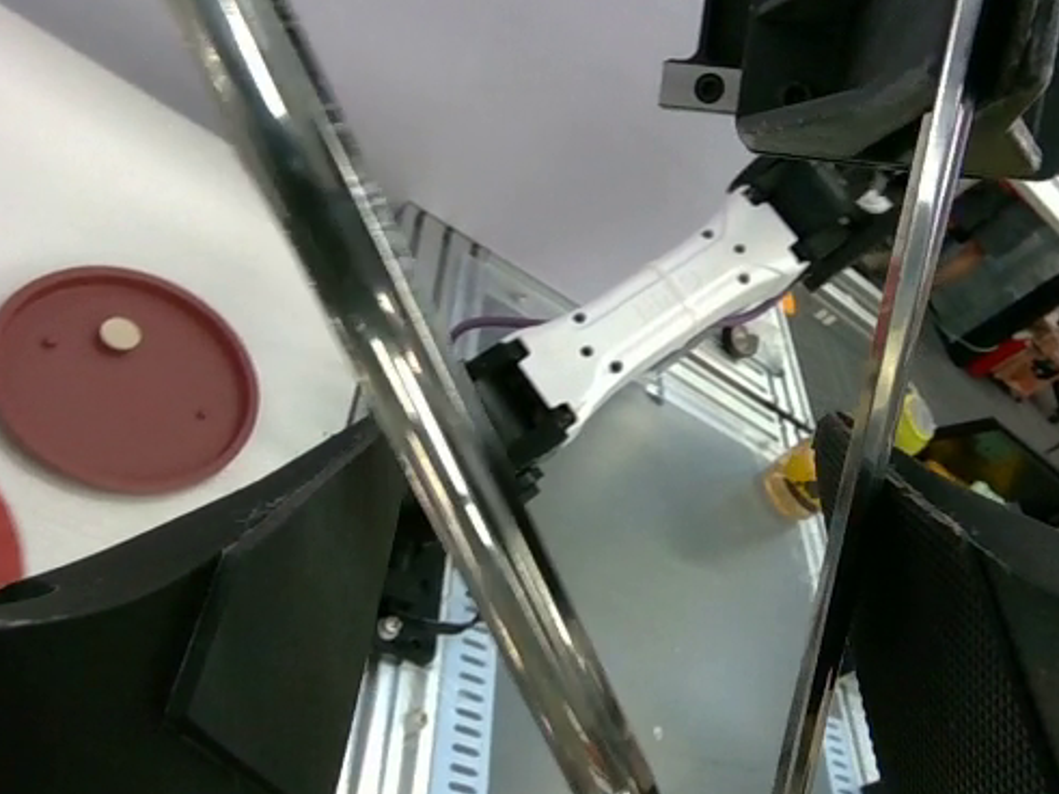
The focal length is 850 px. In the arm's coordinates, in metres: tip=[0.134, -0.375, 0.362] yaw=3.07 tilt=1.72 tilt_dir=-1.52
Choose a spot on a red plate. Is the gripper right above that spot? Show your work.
Red plate: at (117, 378)
Where the gripper would land: (601, 435)
Gap right in the picture ≈ -0.081 m
Gap up in the picture ≈ 0.240 m
Picture right, in the arm's axes = (cos(yaw), sin(yaw)) = (cos(3.07), sin(3.07)) = (-0.997, 0.072)
Picture up, in the arm's axes = (-sin(yaw), cos(yaw)) = (-0.072, -0.997)
Move = gap right × picture right + gap up × picture up = -0.081 × (-0.997, 0.072) + 0.240 × (-0.072, -0.997) = (0.063, -0.245) m
Goal = tip + move = (0.134, -0.375) + (0.063, -0.245) = (0.197, -0.620) m
Length of the move = √(0.063² + (-0.245)²) = 0.253 m
Lined up (within 0.02 m)? 0.253 ≥ 0.02, so no
